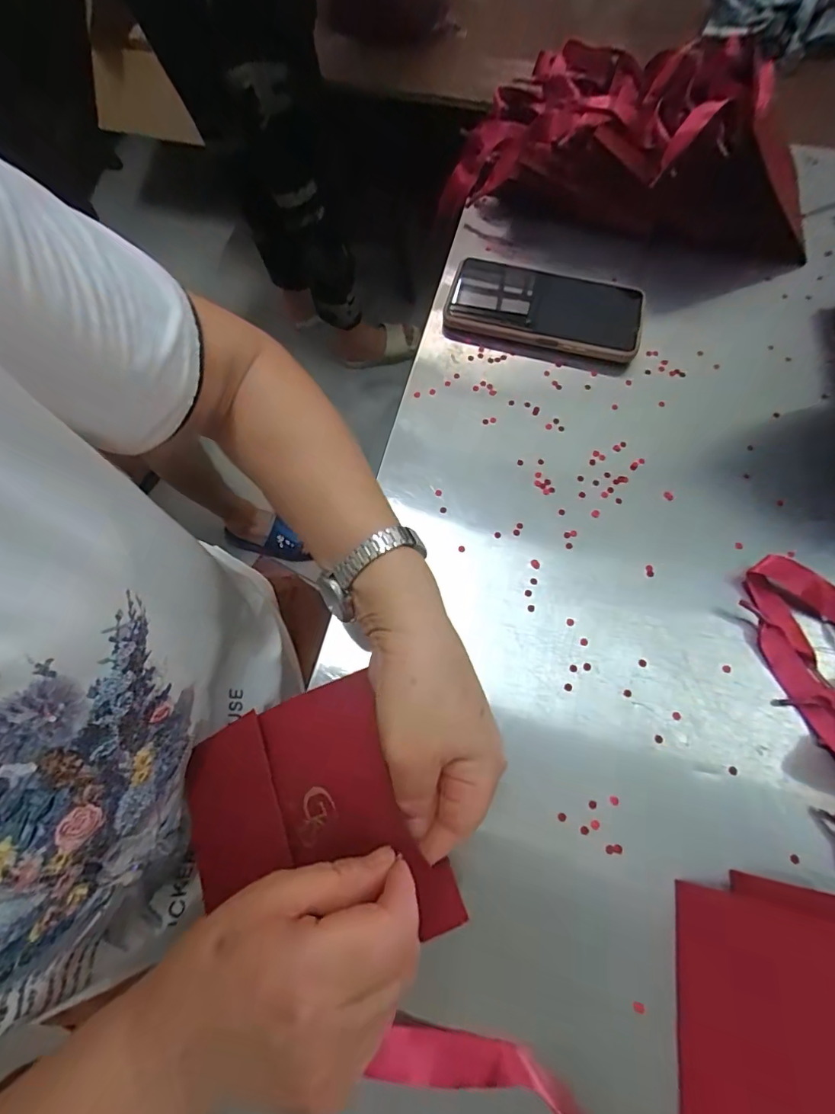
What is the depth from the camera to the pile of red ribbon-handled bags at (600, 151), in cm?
44.2
